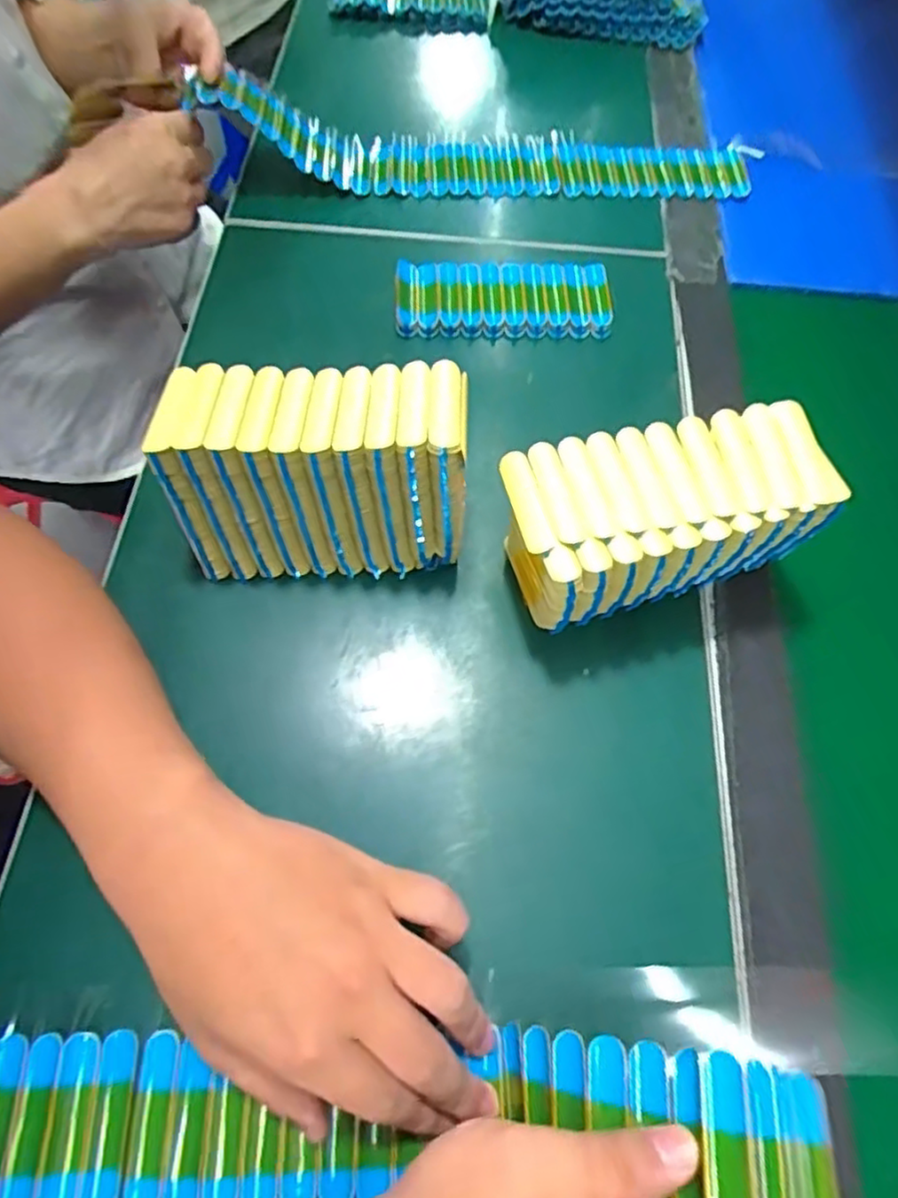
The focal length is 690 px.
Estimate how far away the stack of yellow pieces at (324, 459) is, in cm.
38.2
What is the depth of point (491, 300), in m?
0.490
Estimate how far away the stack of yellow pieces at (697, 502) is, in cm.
37.3
